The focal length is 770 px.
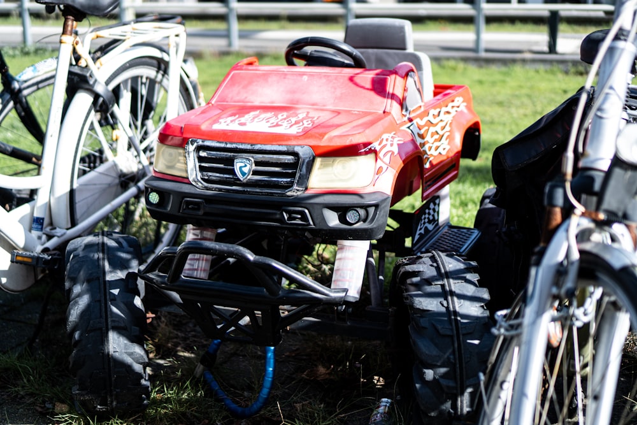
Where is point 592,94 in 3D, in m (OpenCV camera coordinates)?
(1.12, -0.48, 3.14)

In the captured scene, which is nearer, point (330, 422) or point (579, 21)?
point (330, 422)

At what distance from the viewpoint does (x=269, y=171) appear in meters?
3.35

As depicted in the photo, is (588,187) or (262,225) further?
(262,225)

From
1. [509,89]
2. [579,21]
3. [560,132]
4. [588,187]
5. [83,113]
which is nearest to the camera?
[588,187]

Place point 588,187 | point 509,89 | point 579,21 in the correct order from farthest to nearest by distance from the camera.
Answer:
1. point 579,21
2. point 509,89
3. point 588,187

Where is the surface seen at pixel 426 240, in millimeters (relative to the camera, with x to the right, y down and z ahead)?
(612, 159, 4355)

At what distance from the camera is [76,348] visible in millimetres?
3312

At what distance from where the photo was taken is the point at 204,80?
1134 cm

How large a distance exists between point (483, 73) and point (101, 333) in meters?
10.1

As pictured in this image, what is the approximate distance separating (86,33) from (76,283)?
64.1 inches

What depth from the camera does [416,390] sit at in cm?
301

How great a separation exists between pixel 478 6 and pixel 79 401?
11.1 meters

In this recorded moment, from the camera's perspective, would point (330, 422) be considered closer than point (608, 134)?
No

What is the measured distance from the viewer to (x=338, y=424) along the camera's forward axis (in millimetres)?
3441

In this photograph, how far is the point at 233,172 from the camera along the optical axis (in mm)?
3414

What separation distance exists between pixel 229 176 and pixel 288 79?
94 centimetres

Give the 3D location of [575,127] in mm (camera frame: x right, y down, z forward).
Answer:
(698, -230, 2086)

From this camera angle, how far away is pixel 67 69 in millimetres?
4039

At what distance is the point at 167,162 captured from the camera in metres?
3.61

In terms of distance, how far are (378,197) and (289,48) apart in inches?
64.5

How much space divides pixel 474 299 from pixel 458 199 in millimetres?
3298

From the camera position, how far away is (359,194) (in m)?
3.30
